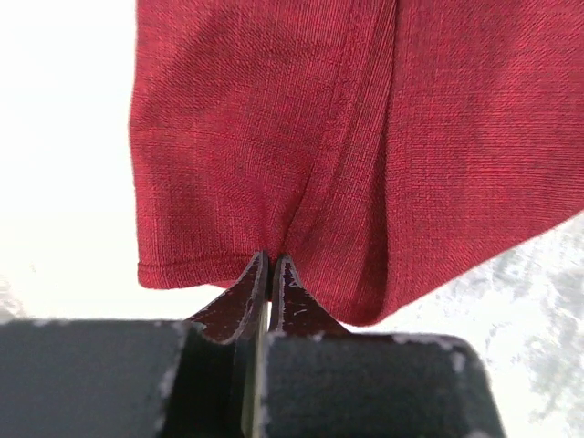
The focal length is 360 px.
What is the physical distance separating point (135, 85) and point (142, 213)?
0.049 metres

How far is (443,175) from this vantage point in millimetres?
134

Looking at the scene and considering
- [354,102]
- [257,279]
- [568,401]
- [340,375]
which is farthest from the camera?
[568,401]

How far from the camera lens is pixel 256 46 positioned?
12.6 cm

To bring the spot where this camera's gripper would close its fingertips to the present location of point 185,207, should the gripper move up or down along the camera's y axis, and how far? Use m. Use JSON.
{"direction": "up", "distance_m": 0.023}

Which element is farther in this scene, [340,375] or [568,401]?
[568,401]

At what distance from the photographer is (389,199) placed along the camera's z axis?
13.9cm

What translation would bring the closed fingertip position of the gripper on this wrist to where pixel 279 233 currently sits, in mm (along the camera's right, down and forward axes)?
(1, -13, 4)

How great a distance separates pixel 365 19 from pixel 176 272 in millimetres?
121

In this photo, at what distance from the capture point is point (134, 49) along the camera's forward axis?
133 millimetres

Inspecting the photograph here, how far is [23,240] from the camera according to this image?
0.564ft

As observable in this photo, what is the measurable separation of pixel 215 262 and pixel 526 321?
144 millimetres

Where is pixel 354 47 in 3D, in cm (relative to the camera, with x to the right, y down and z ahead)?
(2.3, -6.2, 12.6)

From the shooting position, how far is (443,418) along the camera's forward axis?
2.9cm

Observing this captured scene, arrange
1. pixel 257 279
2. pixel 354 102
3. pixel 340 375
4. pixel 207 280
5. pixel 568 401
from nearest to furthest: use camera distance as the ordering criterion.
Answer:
pixel 340 375 < pixel 257 279 < pixel 354 102 < pixel 207 280 < pixel 568 401

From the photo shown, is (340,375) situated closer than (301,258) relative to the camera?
Yes

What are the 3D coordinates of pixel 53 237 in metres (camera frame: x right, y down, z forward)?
(-0.114, 0.008, 0.170)

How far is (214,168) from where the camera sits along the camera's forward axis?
14.4cm

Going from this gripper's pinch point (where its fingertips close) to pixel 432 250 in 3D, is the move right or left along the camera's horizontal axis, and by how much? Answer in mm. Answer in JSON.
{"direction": "right", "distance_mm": 62}

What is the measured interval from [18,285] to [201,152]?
5.05 inches

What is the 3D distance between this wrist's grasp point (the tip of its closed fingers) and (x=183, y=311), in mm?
63

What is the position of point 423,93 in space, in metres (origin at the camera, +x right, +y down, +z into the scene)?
(0.048, -0.046, 0.128)

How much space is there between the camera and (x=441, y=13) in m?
0.119

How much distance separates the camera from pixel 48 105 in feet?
0.476

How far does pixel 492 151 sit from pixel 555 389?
0.132m

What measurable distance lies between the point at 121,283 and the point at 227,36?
125mm

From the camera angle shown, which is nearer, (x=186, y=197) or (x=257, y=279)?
(x=257, y=279)
